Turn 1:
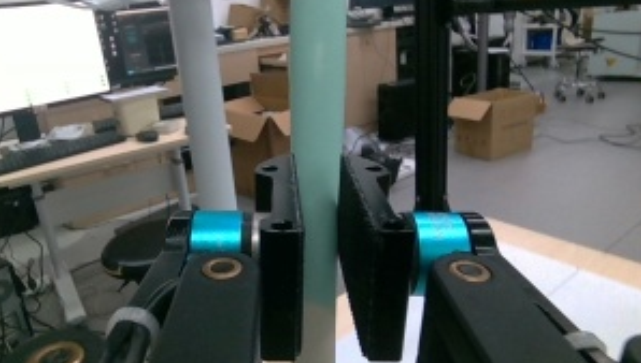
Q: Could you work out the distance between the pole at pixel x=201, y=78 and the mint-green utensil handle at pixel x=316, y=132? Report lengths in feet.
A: 0.4 feet
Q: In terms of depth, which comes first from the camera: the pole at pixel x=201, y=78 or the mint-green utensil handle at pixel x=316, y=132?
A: The mint-green utensil handle
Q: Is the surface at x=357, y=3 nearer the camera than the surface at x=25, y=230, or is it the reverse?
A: The surface at x=25, y=230
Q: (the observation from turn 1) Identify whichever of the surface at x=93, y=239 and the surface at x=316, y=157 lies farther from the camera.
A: The surface at x=93, y=239
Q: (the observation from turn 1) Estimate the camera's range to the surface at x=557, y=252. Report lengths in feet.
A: 2.6 feet
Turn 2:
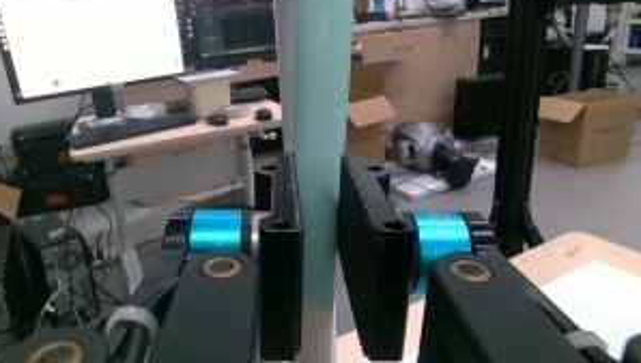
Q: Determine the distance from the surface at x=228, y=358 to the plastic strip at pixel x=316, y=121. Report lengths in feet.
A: 0.2 feet
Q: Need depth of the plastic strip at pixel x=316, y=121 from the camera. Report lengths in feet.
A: 0.3 feet
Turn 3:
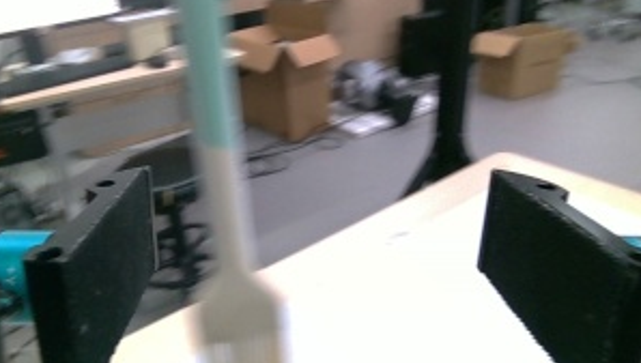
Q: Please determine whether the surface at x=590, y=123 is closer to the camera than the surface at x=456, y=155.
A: No
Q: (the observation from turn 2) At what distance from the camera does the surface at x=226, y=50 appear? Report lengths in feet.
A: 6.2 feet
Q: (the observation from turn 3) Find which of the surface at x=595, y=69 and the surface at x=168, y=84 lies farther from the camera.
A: The surface at x=595, y=69
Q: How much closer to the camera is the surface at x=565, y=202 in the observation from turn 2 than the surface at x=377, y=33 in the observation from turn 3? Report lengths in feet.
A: 2.7 feet
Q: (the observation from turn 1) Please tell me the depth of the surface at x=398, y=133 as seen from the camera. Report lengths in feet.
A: 11.4 feet
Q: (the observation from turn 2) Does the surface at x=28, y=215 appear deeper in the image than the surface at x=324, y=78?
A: Yes
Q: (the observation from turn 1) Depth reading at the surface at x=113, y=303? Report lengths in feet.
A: 5.9 feet
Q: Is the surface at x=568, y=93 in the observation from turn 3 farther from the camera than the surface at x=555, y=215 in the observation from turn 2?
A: Yes
